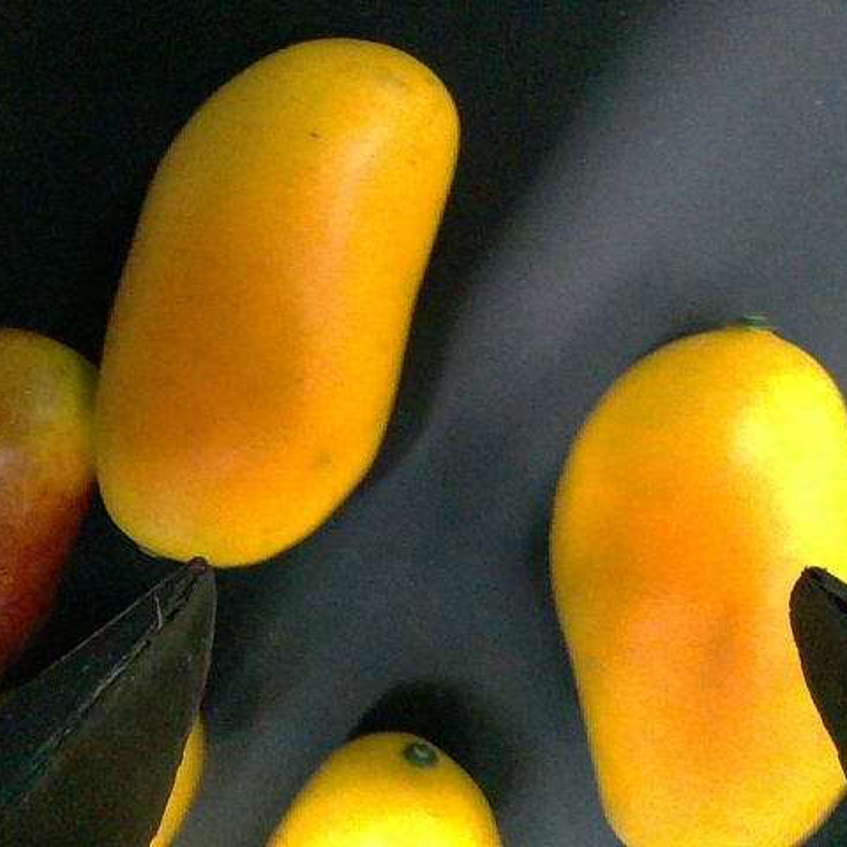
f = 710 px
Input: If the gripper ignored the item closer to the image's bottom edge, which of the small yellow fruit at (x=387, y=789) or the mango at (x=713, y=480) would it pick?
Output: the mango
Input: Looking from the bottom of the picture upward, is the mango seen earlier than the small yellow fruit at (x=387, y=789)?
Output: no
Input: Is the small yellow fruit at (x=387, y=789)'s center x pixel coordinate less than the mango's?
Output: yes
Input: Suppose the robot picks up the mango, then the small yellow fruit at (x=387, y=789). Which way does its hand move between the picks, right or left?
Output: left
